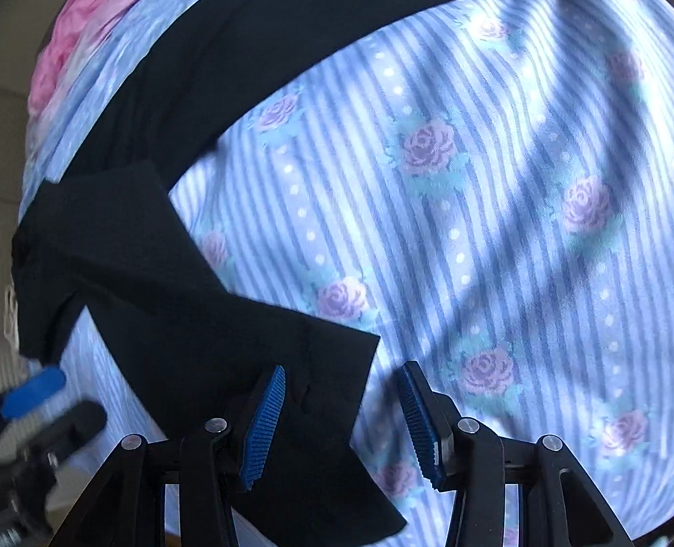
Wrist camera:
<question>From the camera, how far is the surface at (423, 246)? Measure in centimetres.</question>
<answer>9.0 cm.</answer>
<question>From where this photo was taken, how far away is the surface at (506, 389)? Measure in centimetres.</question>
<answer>8.3 cm.</answer>
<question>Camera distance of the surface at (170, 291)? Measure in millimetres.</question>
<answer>132 mm.</answer>
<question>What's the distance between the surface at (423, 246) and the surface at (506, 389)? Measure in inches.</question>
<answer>2.2 in.</answer>
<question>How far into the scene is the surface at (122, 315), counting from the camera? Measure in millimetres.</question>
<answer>154 mm.</answer>
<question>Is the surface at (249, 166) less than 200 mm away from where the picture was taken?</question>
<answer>Yes.</answer>
